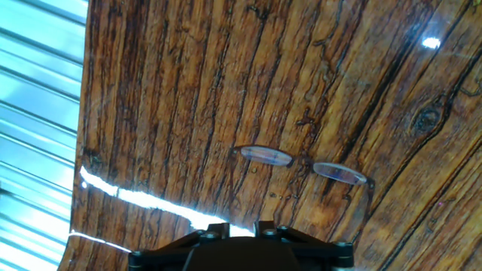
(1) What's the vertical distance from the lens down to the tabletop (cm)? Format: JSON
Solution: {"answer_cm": 30.3}
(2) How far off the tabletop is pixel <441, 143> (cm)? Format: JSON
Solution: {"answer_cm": 0.0}
